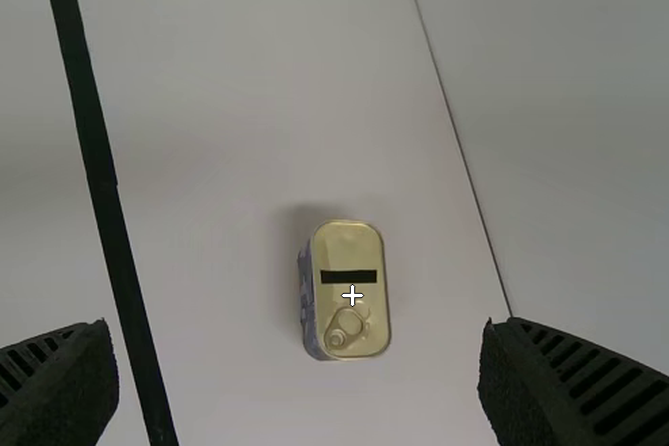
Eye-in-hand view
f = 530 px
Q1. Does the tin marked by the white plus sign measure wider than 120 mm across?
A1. Nope

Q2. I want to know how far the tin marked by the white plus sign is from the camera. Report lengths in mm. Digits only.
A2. 382

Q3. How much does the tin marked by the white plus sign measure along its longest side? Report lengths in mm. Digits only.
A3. 100

